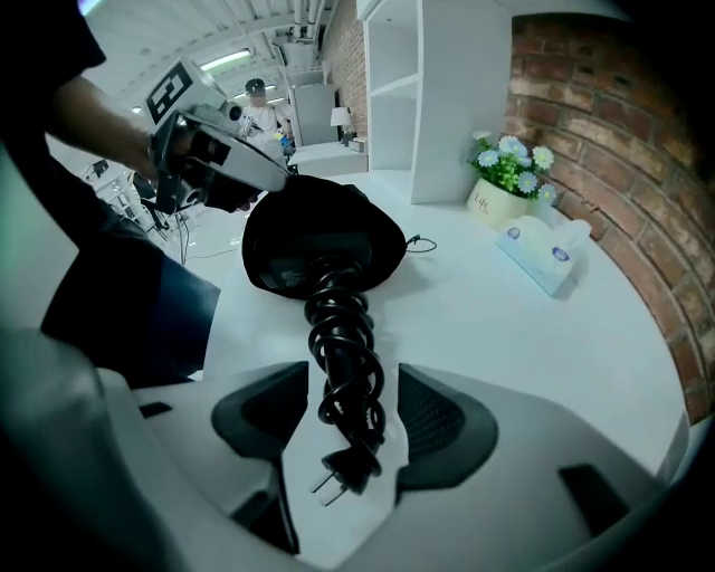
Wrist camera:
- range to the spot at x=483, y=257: 0.225 meters
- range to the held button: can't see any held button
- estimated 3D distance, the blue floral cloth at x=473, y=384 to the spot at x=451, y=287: can't see any blue floral cloth
